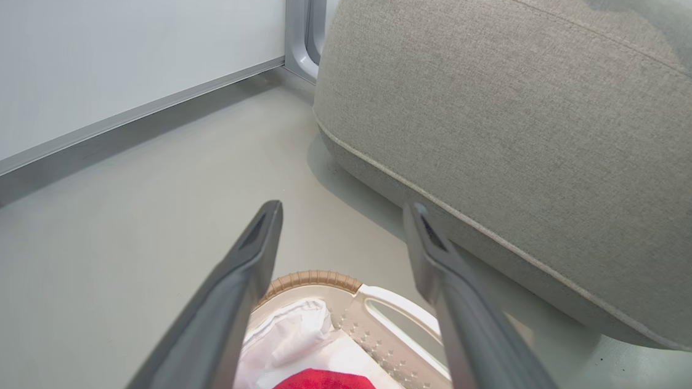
How far into the scene is pixel (x=512, y=223), counting from the camera? Round it. Say it as you would aloud.
Answer:
Thirty-three centimetres.
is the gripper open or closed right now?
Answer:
it's open
Who's closer to the camera, pixel (x=294, y=15) or the spot seen at (x=93, y=57)?
Answer:
The spot seen at (x=93, y=57).
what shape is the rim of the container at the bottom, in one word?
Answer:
rounded
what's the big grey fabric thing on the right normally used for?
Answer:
sitting on
